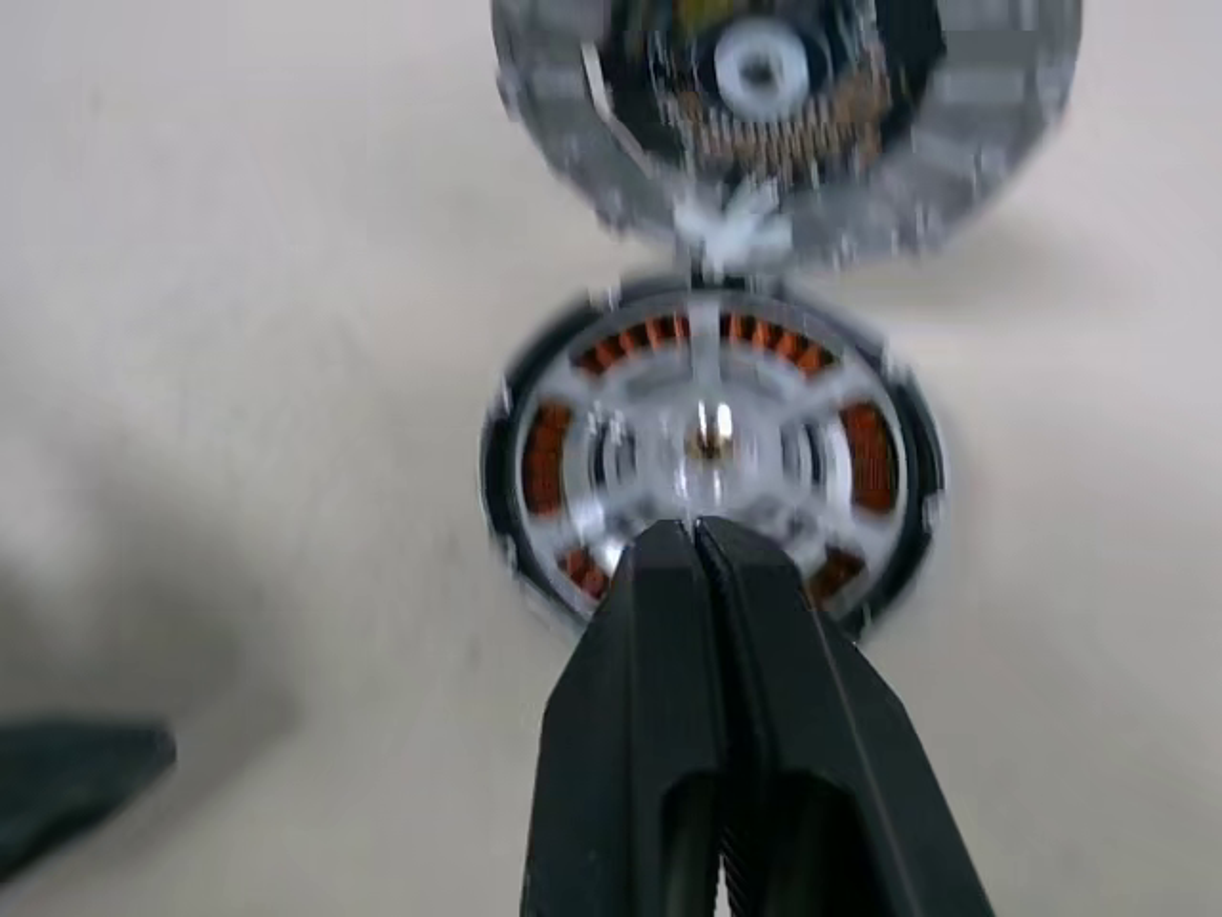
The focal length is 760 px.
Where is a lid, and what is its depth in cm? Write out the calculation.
Pixel: (770, 134)
Edge pixels: (533, 137), (1037, 137)
Apparent span = 1037 − 533 = 504 px
Actual span ≈ 8.9 cm
Distance from the camera = focal length × actual span ÷ apparent span = 760 × 8.9 ÷ 504 = 13.4 cm
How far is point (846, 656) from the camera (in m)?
0.069
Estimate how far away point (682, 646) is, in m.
0.067
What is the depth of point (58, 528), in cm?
18.4
